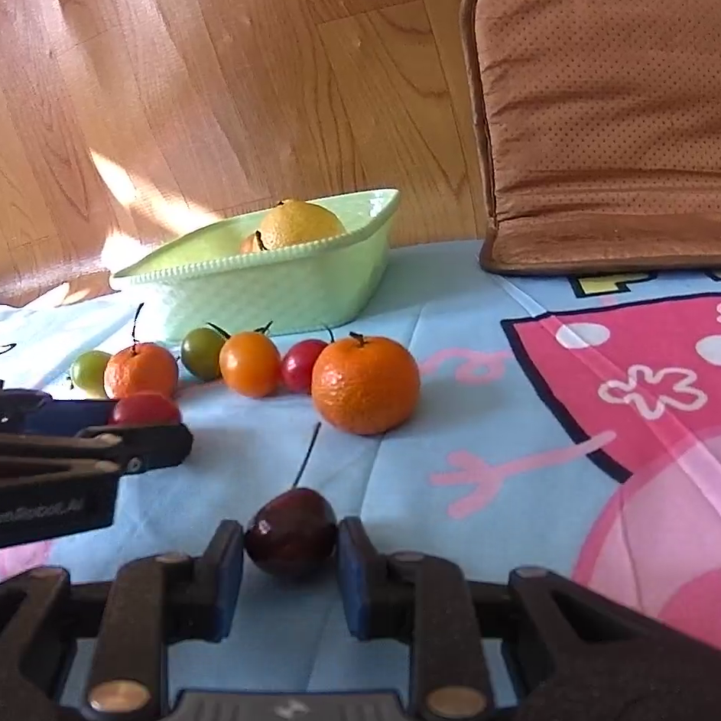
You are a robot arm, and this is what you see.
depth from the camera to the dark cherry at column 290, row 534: 0.14 metres
